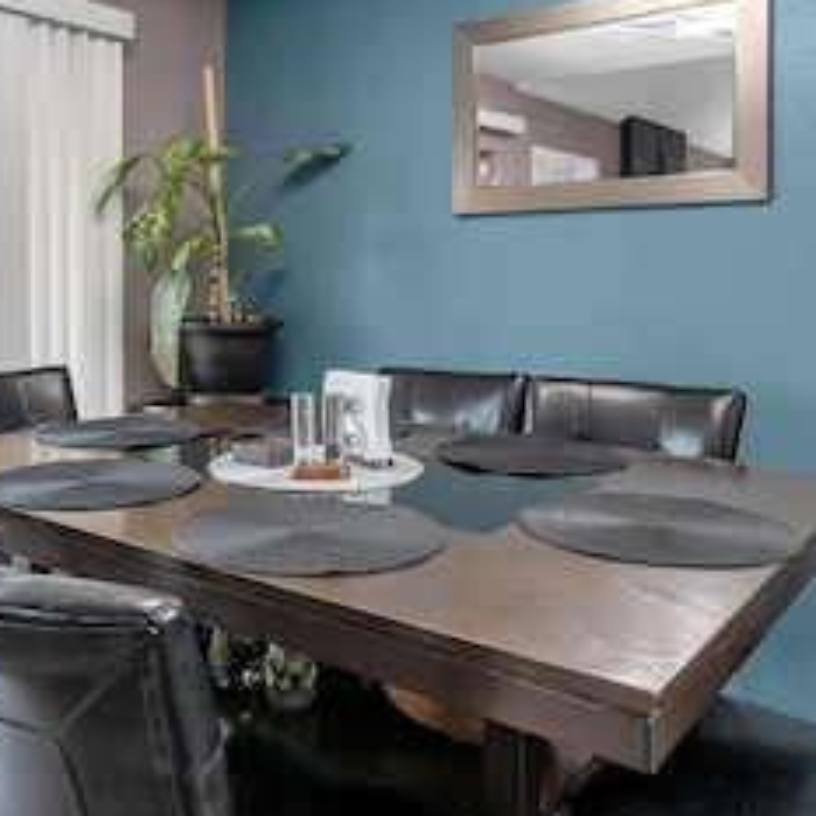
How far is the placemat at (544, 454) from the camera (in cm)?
189.6
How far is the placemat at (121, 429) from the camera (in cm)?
213.4
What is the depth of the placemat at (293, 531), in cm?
130.0
